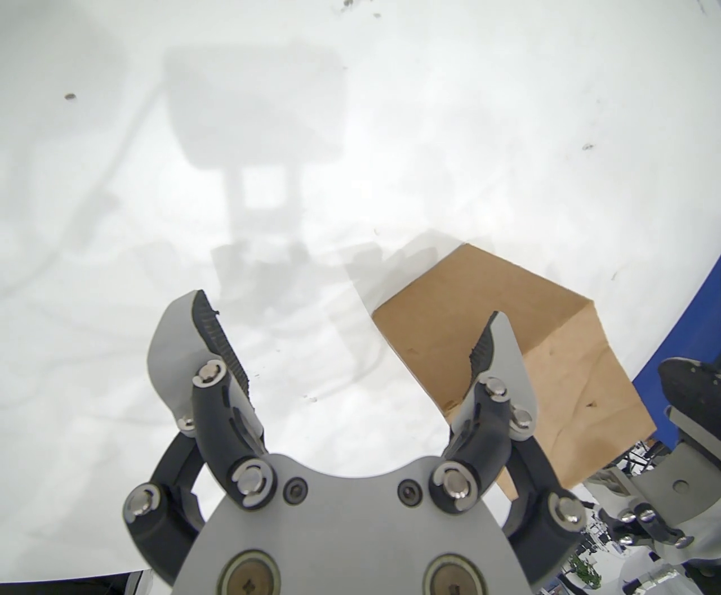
### What distance is the point at x=441, y=318 from the camera at?
15.2 cm or so.

### Distance of the point at x=466, y=217 from camera < 9 cm?
No

### What is the Euclidean distance between the point at x=572, y=373 and the point at x=148, y=43?
Just about 21.4 cm.

### Which is further into the scene, the point at x=415, y=428 or the point at x=507, y=325?
I'd go with the point at x=415, y=428.

### Let me check the distance from the point at x=275, y=279 to the point at x=441, y=318.
About 9.4 cm apart.

### If I'm looking through this camera, how far away is the point at x=148, y=43?
It's about 8.6 cm away.

### Distance from the point at x=415, y=428 to the point at x=507, y=325?
It comes to 20.1 cm.

